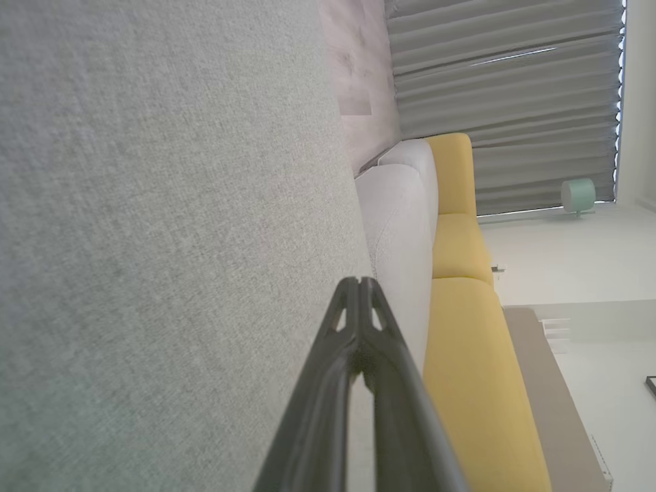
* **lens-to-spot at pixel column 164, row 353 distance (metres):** 0.131
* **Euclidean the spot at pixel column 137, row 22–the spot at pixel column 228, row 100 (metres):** 0.051
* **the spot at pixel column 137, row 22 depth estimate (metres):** 0.134
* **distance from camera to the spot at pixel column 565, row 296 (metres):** 1.835
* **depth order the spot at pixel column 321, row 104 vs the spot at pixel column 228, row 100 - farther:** spot at pixel column 321, row 104
